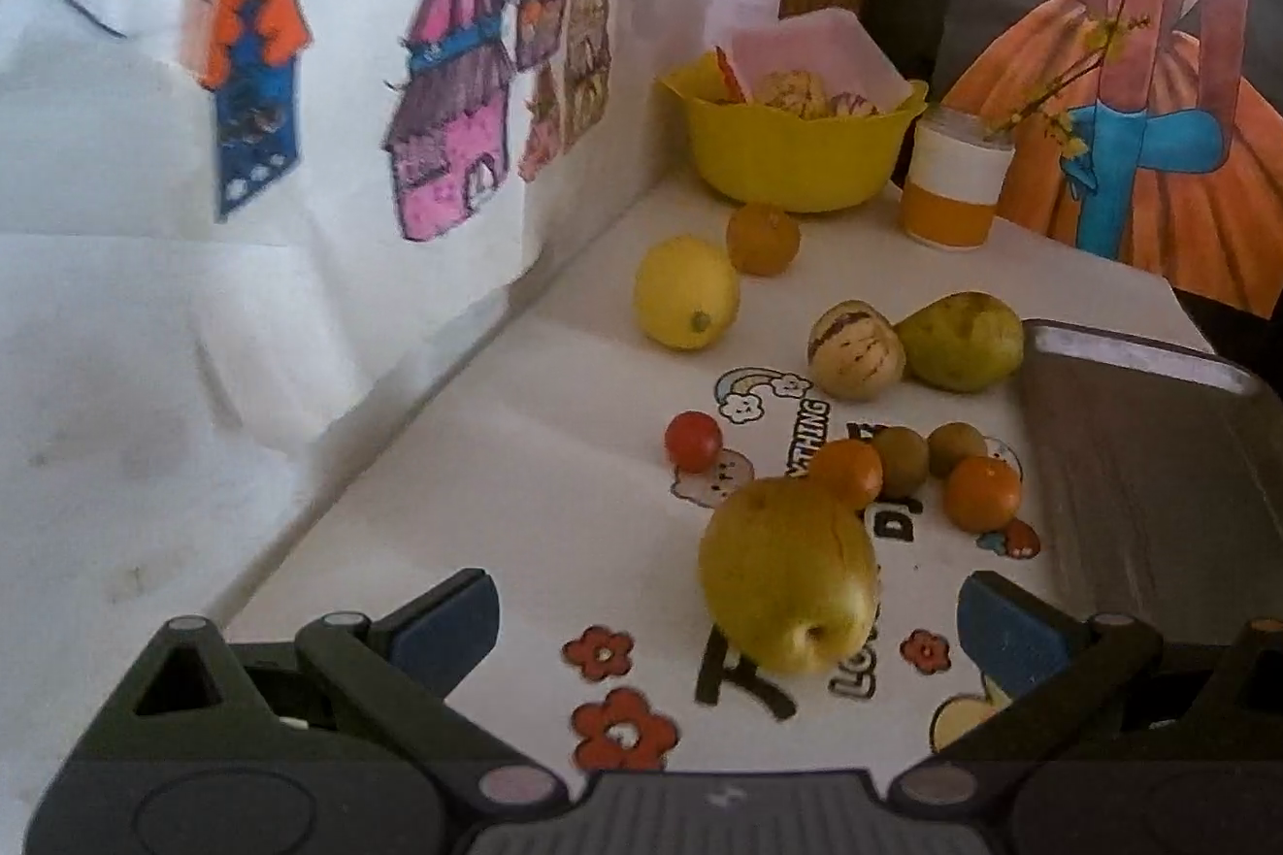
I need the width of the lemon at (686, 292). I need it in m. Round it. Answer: Around 0.05 m across.
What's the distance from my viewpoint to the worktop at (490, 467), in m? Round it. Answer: The camera is 0.27 m from the worktop at (490, 467).
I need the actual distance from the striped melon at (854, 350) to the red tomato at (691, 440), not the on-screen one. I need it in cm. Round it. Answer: That's roughly 9 cm.
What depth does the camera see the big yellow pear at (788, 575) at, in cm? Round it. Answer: The camera is 19 cm from the big yellow pear at (788, 575).
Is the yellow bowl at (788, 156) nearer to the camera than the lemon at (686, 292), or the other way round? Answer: Looks like the lemon.
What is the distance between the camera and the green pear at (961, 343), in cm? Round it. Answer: I'd estimate 35 cm.
